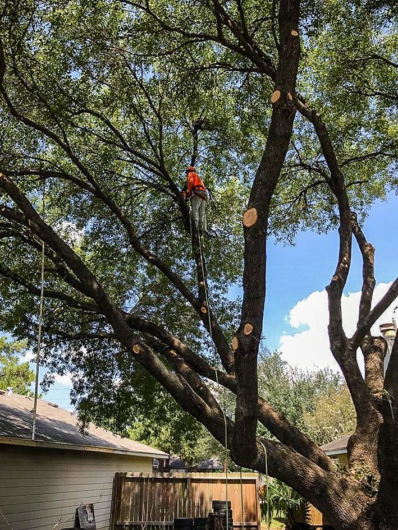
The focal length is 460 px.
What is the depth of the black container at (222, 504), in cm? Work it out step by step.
Endpoints: (211, 505), (231, 505)
True size ~ 39.6 cm
Size in the image = 231 - 211 = 20 px
Distance = focal length * true size / size in the image = 460 * 39.6 / 20 = 910.8 cm
